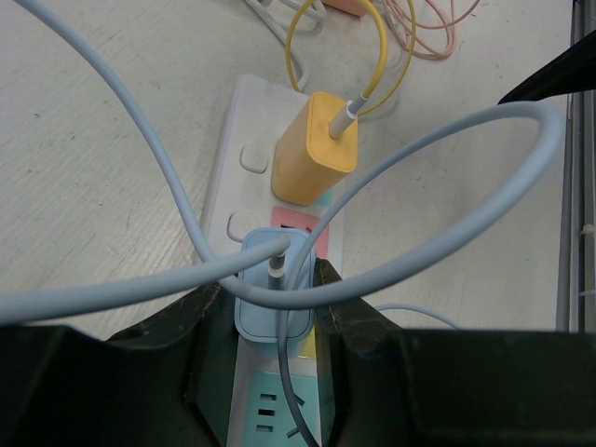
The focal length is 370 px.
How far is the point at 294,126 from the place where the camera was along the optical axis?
184mm

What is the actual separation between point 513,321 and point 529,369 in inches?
11.47

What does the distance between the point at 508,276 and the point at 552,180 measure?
0.144 m

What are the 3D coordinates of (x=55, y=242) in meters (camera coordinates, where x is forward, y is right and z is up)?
(0.180, -0.117, -0.008)

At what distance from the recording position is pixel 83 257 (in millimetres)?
182

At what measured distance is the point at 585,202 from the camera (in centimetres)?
38.4

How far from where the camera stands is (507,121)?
0.369m

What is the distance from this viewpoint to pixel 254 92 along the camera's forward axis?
0.220 m

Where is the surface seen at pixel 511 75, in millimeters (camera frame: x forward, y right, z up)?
(406, 248, 170)

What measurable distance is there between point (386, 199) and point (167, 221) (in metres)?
0.156

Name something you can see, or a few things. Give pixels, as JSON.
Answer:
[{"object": "blue plug", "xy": [265, 321]}]

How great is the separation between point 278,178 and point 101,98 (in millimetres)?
121

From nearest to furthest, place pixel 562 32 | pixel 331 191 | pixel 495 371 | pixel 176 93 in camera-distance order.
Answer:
1. pixel 495 371
2. pixel 331 191
3. pixel 176 93
4. pixel 562 32

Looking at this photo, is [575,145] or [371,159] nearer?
[371,159]

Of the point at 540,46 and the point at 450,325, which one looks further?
the point at 540,46

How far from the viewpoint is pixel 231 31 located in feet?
0.897

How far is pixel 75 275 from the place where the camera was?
0.583ft

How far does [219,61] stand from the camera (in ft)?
0.848
